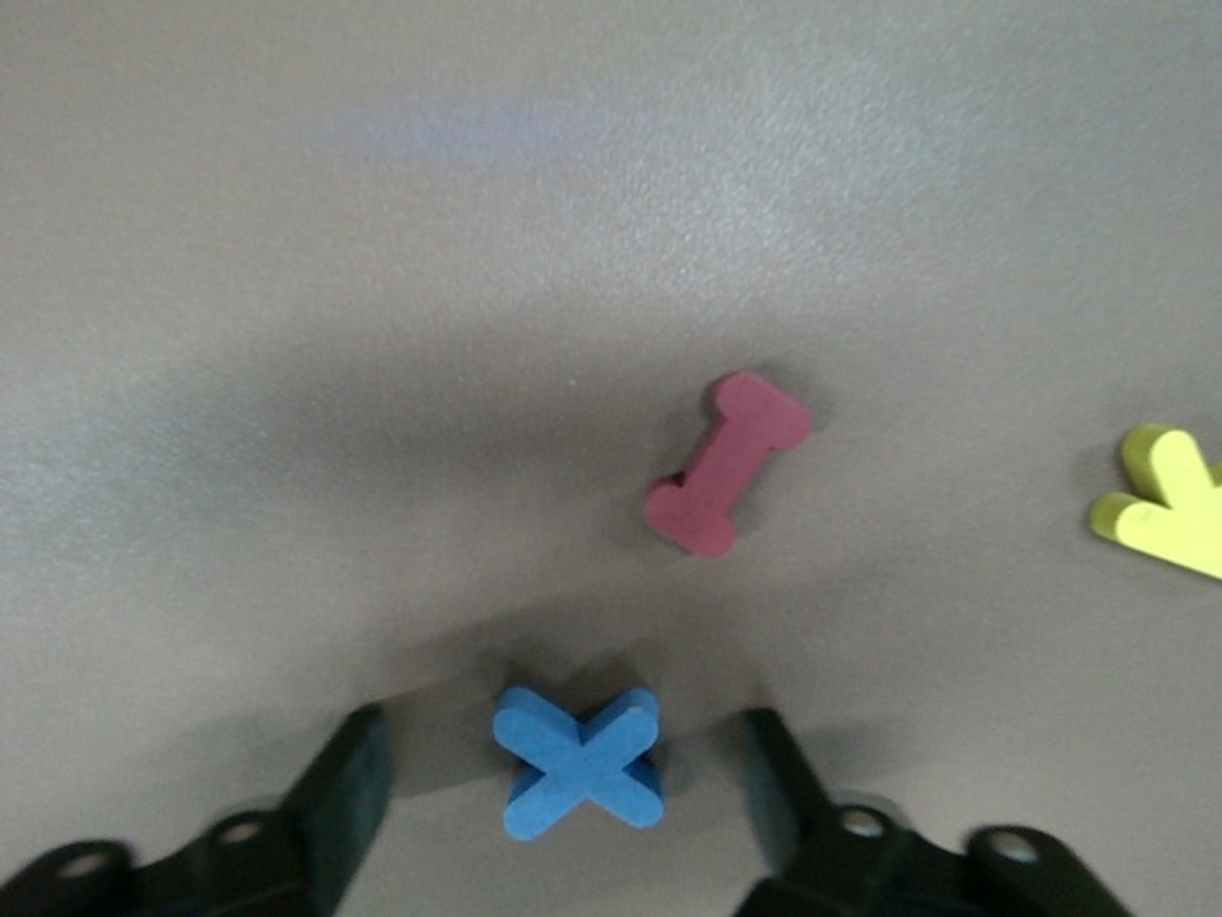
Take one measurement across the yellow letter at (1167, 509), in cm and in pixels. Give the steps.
Actual size ≈ 2.2 cm
Edges: (1151, 557), (1192, 438)
Size in the image = √((1192 − 1151)² + (557 − 438)²) = 126 px
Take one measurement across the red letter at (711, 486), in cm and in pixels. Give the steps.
Actual size ≈ 3.2 cm
Edges: (675, 542), (776, 387)
Size in the image = √((776 − 675)² + (542 − 387)²) = 185 px
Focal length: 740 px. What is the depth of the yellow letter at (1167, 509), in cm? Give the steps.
Distance from the camera = focal length × actual size ÷ size in the image = 740 × 2.2 ÷ 126 = 12.9 cm
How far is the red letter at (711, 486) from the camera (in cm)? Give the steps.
Distance from the camera = focal length × actual size ÷ size in the image = 740 × 3.2 ÷ 185 = 12.8 cm
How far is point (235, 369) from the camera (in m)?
0.134
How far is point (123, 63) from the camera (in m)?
0.125
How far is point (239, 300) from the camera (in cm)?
13.2
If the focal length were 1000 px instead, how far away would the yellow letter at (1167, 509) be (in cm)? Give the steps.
Distance from the camera = focal length × actual size ÷ size in the image = 1000 × 2.2 ÷ 126 = 17.5 cm
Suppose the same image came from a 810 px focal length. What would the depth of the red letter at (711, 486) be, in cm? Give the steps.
Distance from the camera = focal length × actual size ÷ size in the image = 810 × 3.2 ÷ 185 = 14.0 cm
